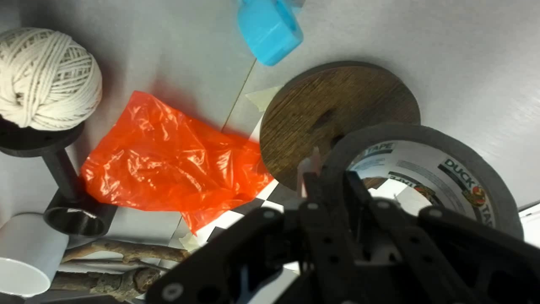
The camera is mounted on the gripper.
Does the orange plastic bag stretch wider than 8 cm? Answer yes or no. Yes
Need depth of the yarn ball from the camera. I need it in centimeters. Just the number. 21.9
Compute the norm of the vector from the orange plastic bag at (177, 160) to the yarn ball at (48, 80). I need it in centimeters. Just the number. 14.0
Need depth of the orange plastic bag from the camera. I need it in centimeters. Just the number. 33.2
